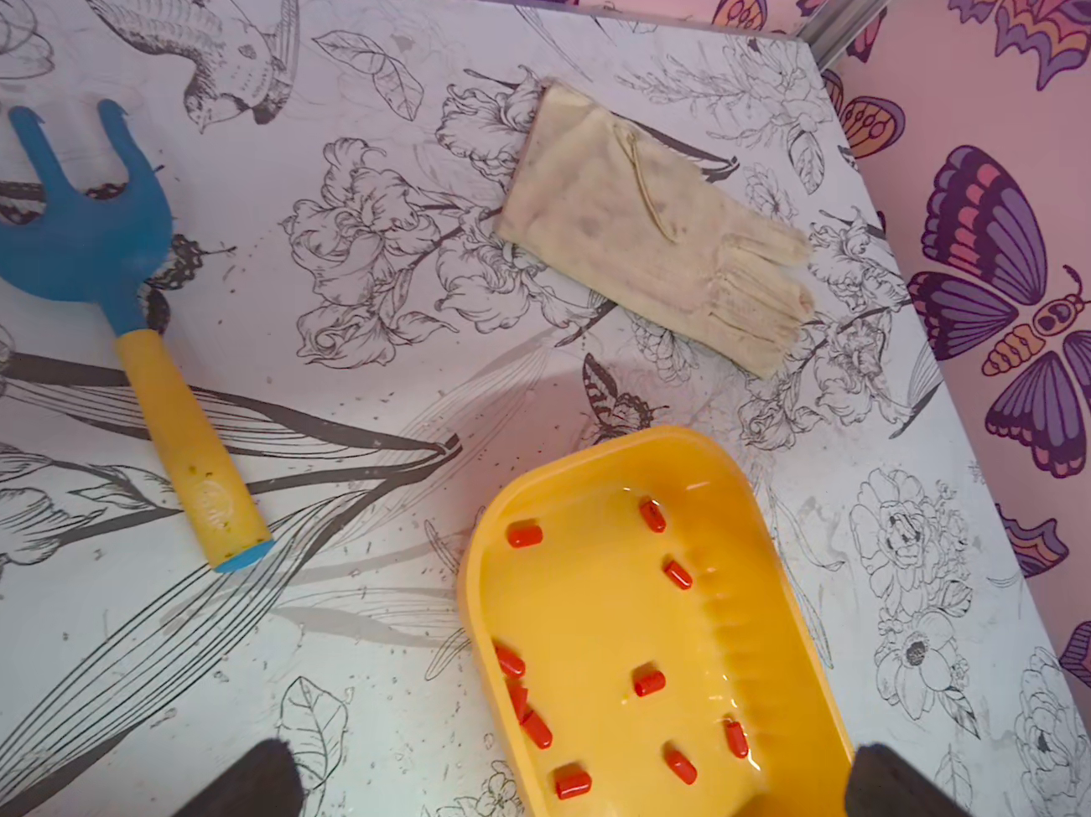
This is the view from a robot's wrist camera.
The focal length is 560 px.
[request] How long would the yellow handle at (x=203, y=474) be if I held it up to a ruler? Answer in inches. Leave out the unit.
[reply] 4.1
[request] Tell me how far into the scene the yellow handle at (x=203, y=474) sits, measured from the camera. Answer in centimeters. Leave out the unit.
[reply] 23.3
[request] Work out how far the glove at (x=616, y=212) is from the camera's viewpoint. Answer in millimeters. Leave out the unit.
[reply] 394
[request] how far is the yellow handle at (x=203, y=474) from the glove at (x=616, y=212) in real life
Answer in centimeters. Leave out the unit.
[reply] 29.5
